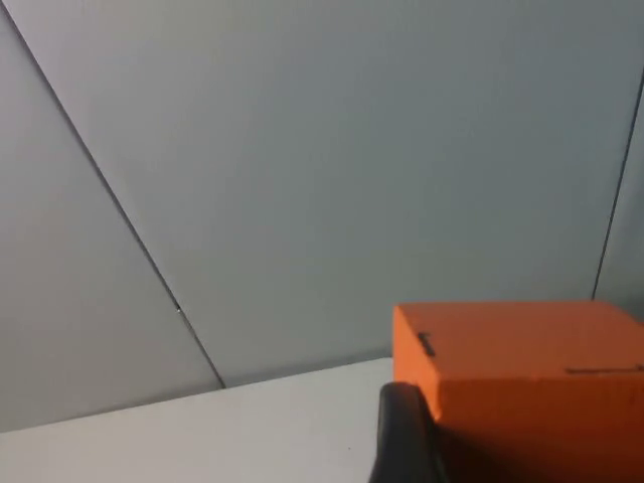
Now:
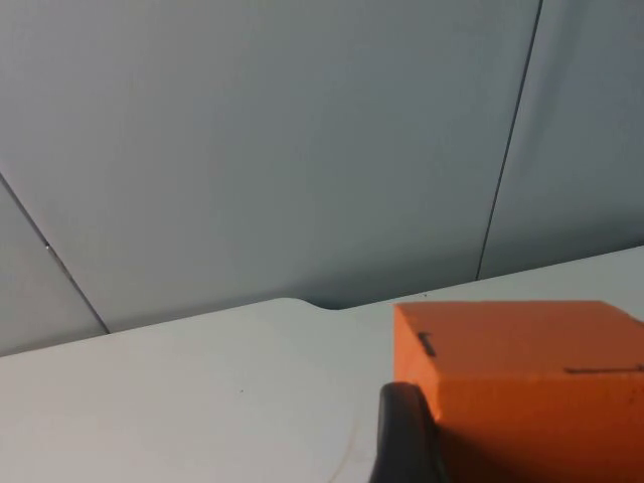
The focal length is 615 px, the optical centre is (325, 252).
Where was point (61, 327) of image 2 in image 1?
[184, 381]
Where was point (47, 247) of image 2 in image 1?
[179, 309]
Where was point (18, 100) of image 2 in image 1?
[165, 186]
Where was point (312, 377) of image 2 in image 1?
hidden
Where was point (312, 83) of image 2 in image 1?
[420, 161]
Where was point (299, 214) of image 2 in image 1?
[404, 279]
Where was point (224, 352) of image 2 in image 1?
[332, 409]
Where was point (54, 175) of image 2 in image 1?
[190, 248]
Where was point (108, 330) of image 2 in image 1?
[224, 385]
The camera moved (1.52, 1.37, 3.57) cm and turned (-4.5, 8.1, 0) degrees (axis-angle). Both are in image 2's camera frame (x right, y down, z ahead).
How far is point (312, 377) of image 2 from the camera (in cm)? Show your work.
Same point in image 1: hidden, so can't triangulate
Estimated depth ≈ 59.0 cm
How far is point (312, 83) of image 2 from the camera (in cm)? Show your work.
Same point in image 1: (420, 161)
Lens distortion: small
Without the rotation = (420, 161) rotated by (4.5, -8.1, 0) degrees = (333, 112)
Disparity in y = 112 − 83 = 29 px
Pixels from centre = 112 − 252 = -140 px
Depth = (focal length × move down − pixels from centre × move ahead) / disparity = (615 × 1.37 − (-140) × 3.57) / 29 = (842.55 − (-499.8)) / 29 = 1342.35 / 29 = 46.3 cm
